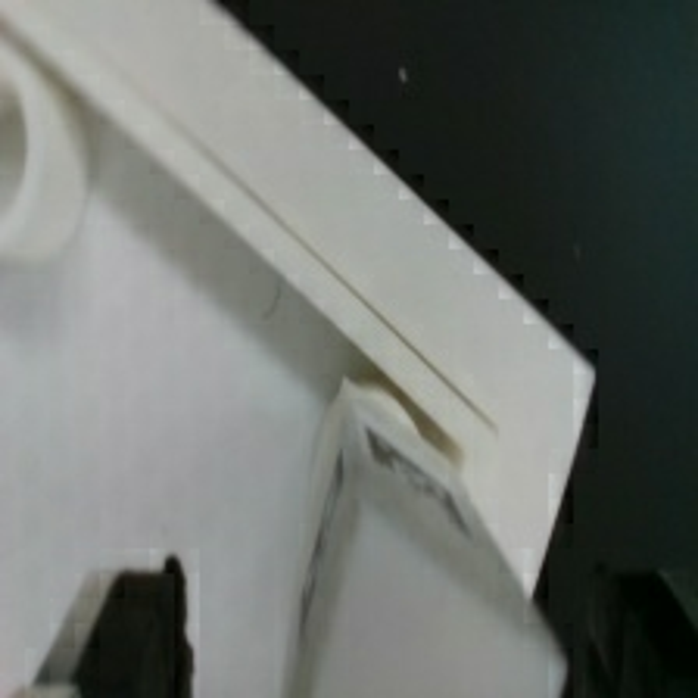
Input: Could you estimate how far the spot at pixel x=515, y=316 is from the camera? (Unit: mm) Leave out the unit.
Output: 131
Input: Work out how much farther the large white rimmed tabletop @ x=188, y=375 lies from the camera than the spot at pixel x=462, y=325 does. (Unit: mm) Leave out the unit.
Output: 23
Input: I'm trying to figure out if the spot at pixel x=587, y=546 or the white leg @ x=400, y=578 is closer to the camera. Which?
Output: white leg @ x=400, y=578
